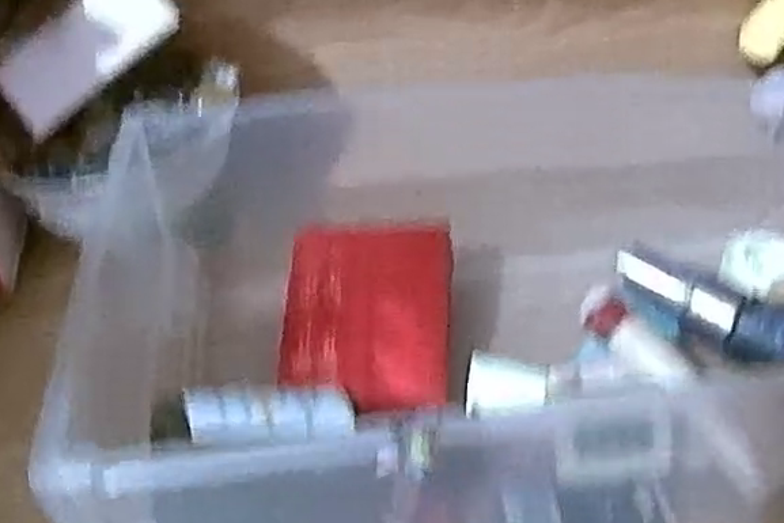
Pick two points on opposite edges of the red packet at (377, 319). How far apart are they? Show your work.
Physical size ≈ 5.6 cm
Endpoints: (283, 317), (451, 321)
Size in the image = sqrt((451 - 283)^2 + (321 - 317)^2) = 168 px
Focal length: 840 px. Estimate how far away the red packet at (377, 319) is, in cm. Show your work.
Depth = focal length * physical size / size in the image = 840 * 5.6 / 168 = 28.0 cm
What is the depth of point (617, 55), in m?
0.427
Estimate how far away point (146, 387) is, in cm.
22.8
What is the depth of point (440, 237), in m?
0.289
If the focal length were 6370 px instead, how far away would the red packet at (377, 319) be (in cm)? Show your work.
Depth = focal length * physical size / size in the image = 6370 * 5.6 / 168 = 212.3 cm
